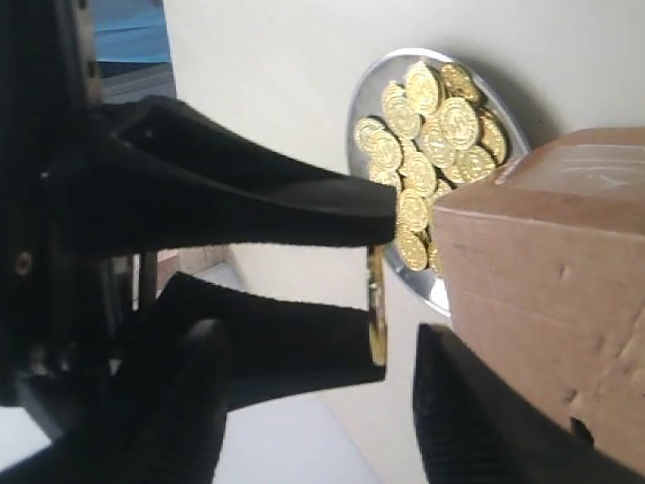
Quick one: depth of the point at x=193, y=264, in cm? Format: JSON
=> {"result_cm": 93.8}
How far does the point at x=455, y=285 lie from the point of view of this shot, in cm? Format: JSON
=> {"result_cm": 25.1}
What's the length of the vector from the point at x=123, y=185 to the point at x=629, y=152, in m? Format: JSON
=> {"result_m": 0.207}
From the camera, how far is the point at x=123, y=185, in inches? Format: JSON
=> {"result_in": 4.1}
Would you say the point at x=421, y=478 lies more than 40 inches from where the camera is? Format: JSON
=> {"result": false}
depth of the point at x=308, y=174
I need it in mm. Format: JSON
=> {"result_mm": 127}
